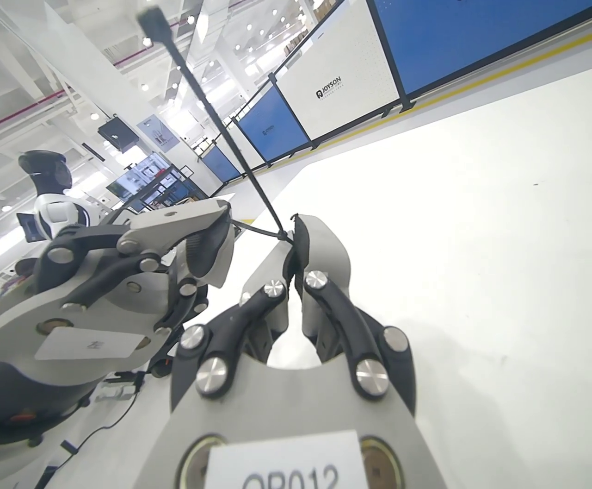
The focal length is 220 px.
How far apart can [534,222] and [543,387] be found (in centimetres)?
13.6

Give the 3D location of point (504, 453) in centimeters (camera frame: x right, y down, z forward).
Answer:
(11.3, 12.1, 11.3)

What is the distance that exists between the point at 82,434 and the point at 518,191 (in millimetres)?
3093

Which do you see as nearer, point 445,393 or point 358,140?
point 445,393

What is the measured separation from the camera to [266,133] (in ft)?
11.164

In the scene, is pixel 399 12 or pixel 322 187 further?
pixel 399 12

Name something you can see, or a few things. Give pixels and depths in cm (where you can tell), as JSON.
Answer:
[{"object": "worktop", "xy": [463, 230], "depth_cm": 21.9}, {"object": "zip tie", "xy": [216, 125]}]

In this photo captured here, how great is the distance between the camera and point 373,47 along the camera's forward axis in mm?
1885

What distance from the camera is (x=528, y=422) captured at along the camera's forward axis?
0.116 meters

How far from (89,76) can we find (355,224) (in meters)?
5.659

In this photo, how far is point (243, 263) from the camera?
0.470 metres

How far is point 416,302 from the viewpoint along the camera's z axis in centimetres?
19.8

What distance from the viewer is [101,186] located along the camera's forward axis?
4.580 m

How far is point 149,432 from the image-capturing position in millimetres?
1272

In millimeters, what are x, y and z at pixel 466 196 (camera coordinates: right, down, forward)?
(196, -45, 244)

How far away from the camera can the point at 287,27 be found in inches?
197.96

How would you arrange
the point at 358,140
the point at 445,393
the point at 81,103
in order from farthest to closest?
1. the point at 81,103
2. the point at 358,140
3. the point at 445,393

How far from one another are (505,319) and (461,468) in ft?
0.326
